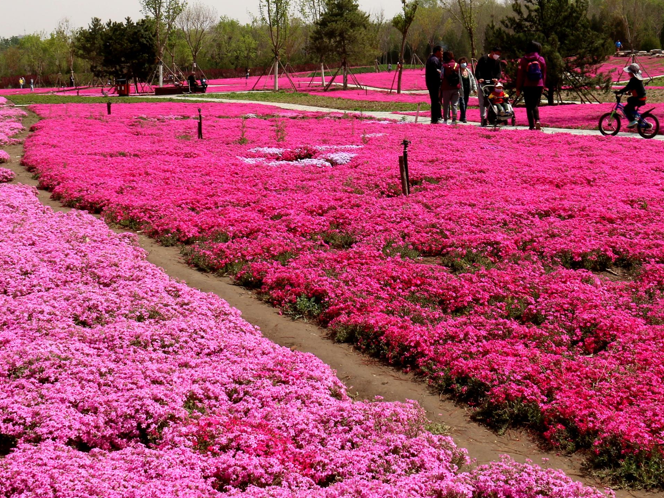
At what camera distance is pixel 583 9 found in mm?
30448

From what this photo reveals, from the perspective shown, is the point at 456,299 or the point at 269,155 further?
the point at 269,155

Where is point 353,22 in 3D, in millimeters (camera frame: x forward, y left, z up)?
(59187, -1712, 18234)

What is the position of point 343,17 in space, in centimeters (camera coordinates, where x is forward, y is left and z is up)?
(5914, -93, 1862)

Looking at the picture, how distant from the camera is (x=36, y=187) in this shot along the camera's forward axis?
1565cm

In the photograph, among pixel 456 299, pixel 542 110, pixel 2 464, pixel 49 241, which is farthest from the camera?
pixel 542 110

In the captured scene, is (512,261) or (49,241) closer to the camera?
(512,261)

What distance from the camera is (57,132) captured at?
2406cm

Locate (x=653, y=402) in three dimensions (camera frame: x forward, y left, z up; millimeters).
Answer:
(5586, -2463, -1180)

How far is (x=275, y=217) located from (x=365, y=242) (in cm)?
230

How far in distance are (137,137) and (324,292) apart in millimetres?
15624

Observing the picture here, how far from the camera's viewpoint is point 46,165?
1749cm

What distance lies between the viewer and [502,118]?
22.7 metres

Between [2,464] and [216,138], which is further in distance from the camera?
[216,138]

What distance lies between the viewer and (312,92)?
5232 centimetres

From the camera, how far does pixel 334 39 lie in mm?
59079

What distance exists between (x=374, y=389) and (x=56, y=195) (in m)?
10.1

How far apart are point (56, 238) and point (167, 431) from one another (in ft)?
20.6

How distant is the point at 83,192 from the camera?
14.3 m

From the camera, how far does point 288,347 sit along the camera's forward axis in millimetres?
7398

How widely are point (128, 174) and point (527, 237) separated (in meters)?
9.22

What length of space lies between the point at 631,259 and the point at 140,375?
599cm

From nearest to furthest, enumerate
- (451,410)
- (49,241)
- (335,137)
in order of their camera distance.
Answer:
(451,410) < (49,241) < (335,137)
